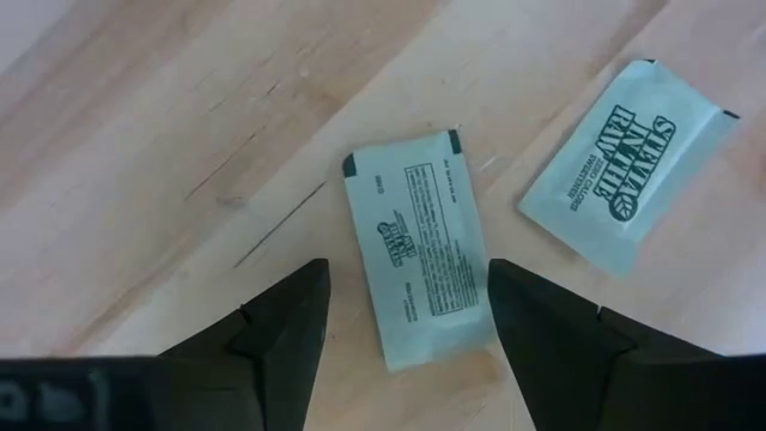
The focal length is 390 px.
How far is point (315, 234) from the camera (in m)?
0.11
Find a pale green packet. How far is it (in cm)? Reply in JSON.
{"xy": [652, 129], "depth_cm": 11.8}
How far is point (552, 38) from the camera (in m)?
0.12
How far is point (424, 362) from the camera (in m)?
0.11
